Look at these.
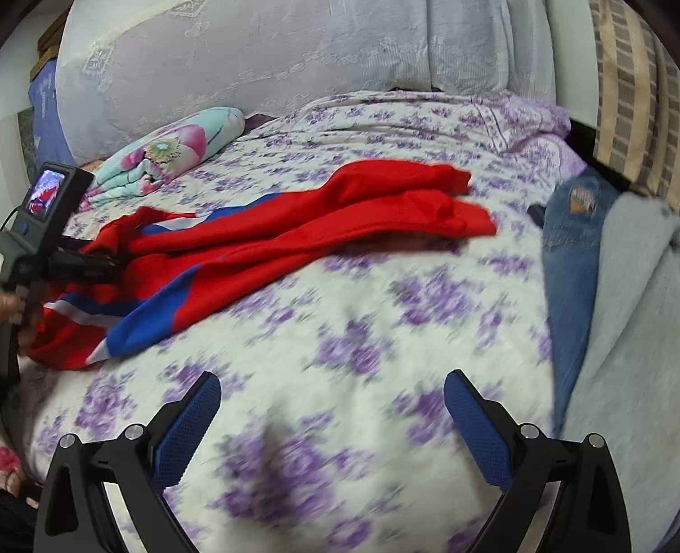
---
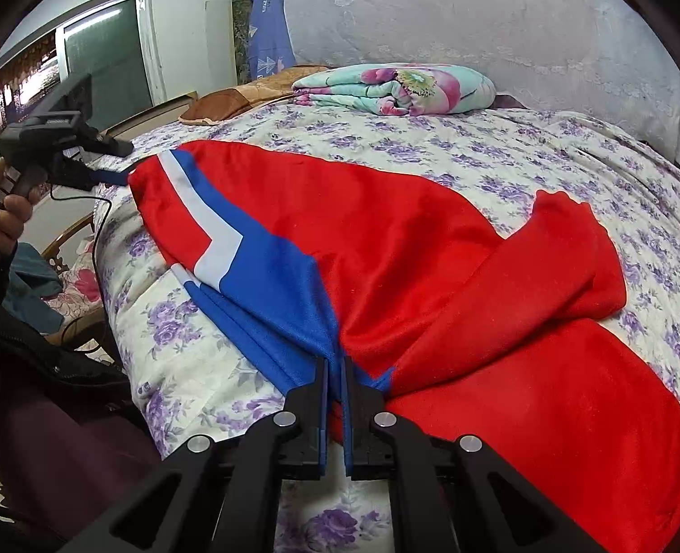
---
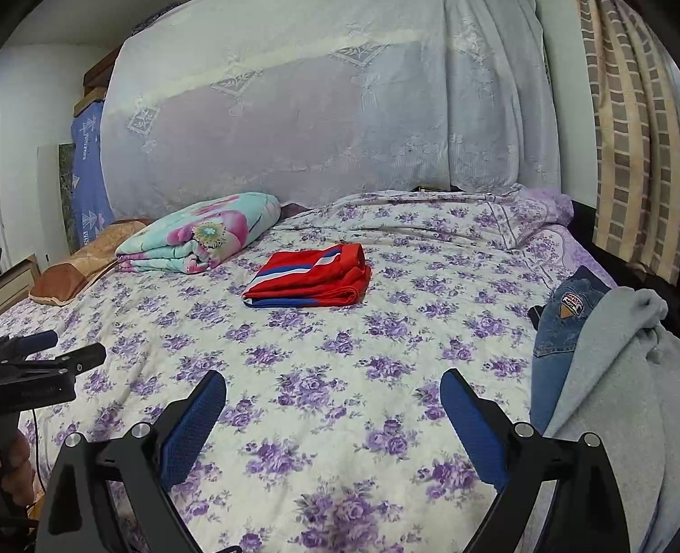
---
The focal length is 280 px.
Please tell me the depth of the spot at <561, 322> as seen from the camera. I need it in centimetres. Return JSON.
{"value_cm": 28.3}
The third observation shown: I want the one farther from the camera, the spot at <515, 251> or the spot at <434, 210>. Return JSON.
{"value": "spot at <434, 210>"}
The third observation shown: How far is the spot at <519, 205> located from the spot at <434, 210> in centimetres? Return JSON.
{"value_cm": 27.1}
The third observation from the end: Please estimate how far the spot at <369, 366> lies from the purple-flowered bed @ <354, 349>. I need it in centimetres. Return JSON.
{"value_cm": 1.5}
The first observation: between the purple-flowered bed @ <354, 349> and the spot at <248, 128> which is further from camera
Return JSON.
{"value": "spot at <248, 128>"}
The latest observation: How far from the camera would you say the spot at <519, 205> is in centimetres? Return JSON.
{"value_cm": 68.2}
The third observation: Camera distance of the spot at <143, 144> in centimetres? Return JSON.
{"value_cm": 86.2}
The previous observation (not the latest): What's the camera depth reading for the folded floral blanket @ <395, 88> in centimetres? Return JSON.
{"value_cm": 46.2}
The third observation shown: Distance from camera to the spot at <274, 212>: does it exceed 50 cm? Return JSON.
{"value": true}
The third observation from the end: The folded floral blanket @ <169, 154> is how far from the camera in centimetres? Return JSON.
{"value_cm": 48.3}
